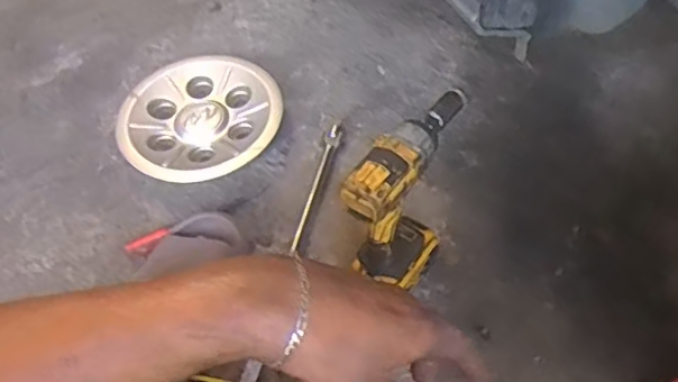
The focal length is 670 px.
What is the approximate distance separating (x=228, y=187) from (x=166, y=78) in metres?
0.226

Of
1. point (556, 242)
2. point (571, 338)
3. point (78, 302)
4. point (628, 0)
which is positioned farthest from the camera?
point (556, 242)

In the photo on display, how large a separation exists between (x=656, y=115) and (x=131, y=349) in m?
1.012

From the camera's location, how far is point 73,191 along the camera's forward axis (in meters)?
1.017

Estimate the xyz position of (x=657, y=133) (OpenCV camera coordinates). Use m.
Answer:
(0.500, -0.091, 1.061)

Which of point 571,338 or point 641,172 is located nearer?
point 571,338

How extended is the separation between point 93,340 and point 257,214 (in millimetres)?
689

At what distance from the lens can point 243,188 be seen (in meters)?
1.018

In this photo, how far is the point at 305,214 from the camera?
3.201ft

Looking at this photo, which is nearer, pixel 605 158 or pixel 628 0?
pixel 628 0

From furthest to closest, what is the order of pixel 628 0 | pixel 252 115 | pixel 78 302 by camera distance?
pixel 252 115, pixel 628 0, pixel 78 302

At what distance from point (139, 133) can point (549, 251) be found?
2.094 ft

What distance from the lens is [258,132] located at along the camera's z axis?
1066 mm

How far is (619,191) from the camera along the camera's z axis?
997mm

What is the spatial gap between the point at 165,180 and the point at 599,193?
0.646 metres

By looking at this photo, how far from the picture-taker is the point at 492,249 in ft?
3.109

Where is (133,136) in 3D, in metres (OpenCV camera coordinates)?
(-0.318, -0.084, 1.041)

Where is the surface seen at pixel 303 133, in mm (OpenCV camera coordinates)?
(-56, -91, 1062)

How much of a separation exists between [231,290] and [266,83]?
0.792 metres

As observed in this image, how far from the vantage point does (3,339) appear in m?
0.308

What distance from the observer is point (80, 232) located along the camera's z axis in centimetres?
98.0

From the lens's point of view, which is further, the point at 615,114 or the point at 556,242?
the point at 615,114

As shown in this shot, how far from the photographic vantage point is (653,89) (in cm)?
113.2
